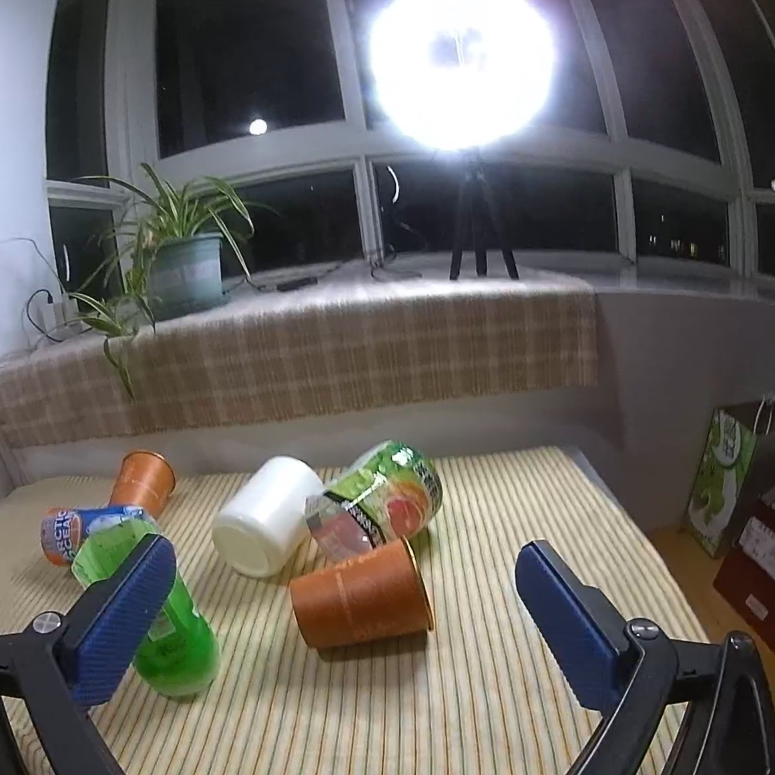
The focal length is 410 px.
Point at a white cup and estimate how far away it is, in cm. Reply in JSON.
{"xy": [259, 526], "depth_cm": 31.3}
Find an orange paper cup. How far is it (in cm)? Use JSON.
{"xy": [371, 596], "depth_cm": 23.8}
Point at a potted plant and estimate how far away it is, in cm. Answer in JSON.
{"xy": [174, 232], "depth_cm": 54.3}
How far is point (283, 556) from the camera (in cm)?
32.4
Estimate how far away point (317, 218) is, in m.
1.126
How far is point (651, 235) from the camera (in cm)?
106.4
